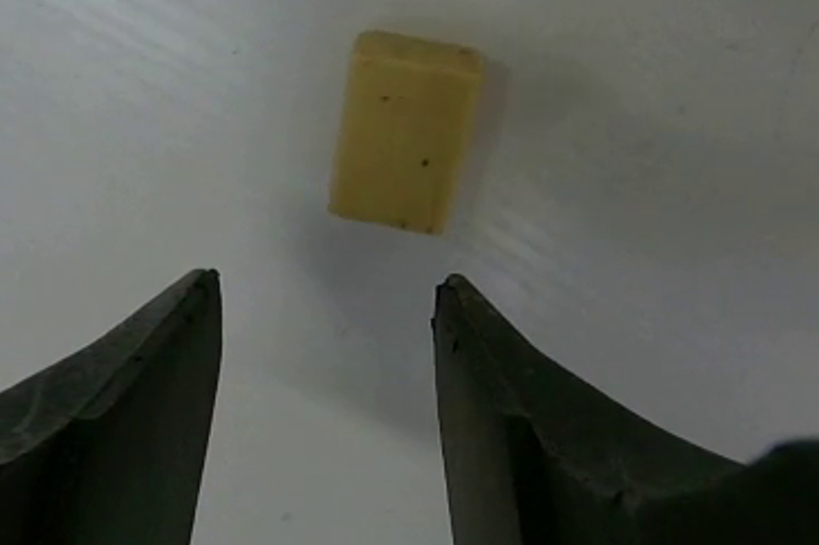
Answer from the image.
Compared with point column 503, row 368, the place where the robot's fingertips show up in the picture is higher.
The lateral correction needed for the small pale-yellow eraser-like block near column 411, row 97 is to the right.
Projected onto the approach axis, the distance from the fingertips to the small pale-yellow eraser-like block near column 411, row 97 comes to 2.5 cm.
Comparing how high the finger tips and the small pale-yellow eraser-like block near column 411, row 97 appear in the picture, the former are lower.
